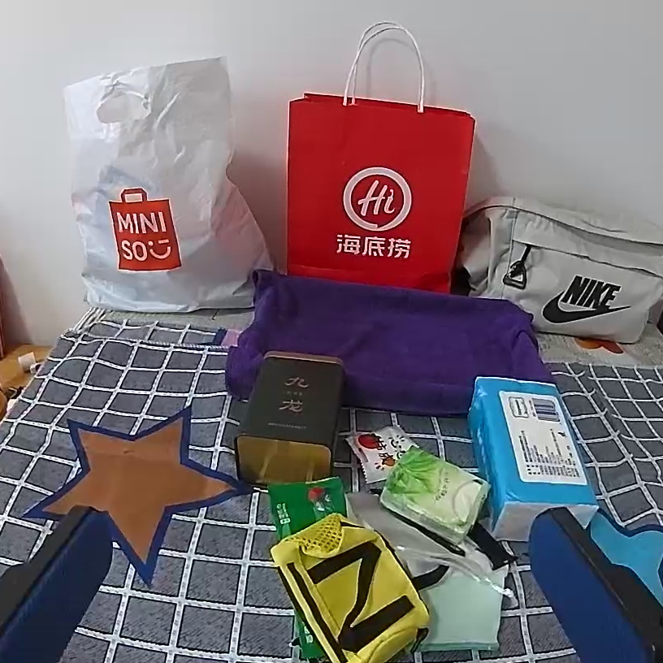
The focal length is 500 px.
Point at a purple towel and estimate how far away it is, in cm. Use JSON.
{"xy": [383, 341], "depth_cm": 61.3}
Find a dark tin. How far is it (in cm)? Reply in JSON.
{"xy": [290, 418], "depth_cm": 40.8}
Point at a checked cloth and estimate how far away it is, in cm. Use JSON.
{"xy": [184, 585], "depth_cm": 33.8}
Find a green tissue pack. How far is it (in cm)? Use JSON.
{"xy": [436, 491], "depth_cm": 37.5}
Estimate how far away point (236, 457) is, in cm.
41.1
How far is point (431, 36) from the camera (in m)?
0.577
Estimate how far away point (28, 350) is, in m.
0.847
